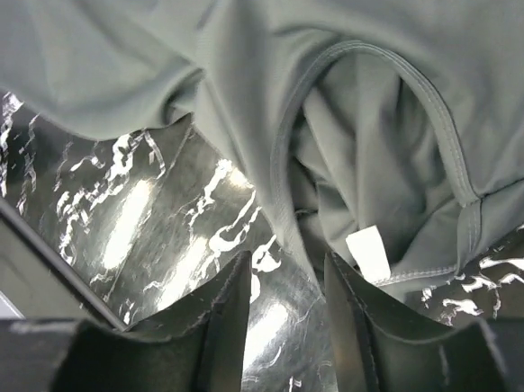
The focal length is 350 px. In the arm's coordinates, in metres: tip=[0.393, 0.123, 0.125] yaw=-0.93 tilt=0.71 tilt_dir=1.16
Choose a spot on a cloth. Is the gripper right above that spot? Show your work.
Cloth: at (412, 115)
Spot straight below the gripper: (347, 206)
Gap right in the picture ≈ 0.036 m
Gap up in the picture ≈ 0.059 m
Picture right, in the arm's axes = (cos(yaw), sin(yaw)) = (cos(-0.93), sin(-0.93)) = (0.598, -0.802)
Picture up, in the arm's axes = (-sin(yaw), cos(yaw)) = (0.802, 0.598)
Move = gap right · picture right + gap up · picture up = 0.036 · (0.598, -0.802) + 0.059 · (0.802, 0.598) = (0.069, 0.006) m
New position = tip + move = (0.393, 0.123) + (0.069, 0.006) = (0.462, 0.129) m
Length of the move = √(0.069² + 0.006²) = 0.069 m
Lined up (within 0.02 m)? 0.069 ≥ 0.02, so no
